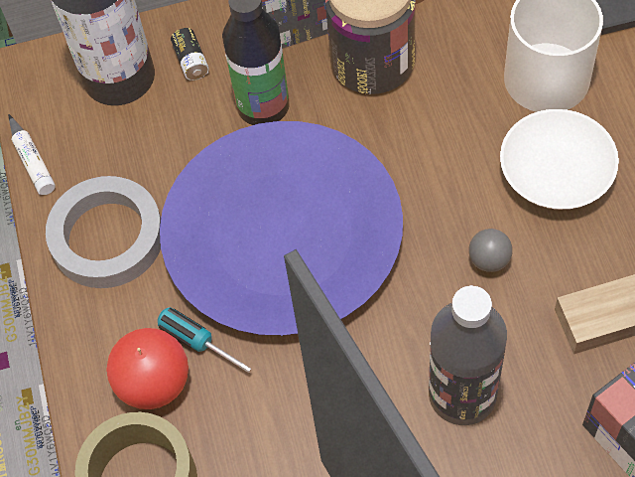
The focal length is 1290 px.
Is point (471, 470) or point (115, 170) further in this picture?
point (115, 170)

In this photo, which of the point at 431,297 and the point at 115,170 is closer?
the point at 431,297

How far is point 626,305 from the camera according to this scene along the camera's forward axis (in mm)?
1158

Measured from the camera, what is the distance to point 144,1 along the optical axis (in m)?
1.77

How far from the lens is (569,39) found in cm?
130.8

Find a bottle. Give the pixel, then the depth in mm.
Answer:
(466,358), 1020 mm

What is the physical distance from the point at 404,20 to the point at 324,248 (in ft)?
0.76

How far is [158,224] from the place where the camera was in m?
1.23

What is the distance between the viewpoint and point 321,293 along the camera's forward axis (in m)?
0.70

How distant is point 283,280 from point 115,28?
289 millimetres

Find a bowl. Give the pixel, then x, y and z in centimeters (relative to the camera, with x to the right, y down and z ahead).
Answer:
(559, 159), at (23.7, -7.7, 126.0)

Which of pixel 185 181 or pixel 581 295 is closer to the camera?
pixel 581 295

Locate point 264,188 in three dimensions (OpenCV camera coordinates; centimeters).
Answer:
(-5.2, -4.9, 126.5)

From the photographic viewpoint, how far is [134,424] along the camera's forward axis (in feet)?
3.64

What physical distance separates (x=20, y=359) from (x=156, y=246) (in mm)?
826

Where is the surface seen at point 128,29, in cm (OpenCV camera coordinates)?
(-18.3, -20.2, 124.2)

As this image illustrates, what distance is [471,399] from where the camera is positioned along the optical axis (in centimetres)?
108.6

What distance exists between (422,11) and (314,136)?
0.20 meters

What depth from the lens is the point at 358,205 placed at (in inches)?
48.99
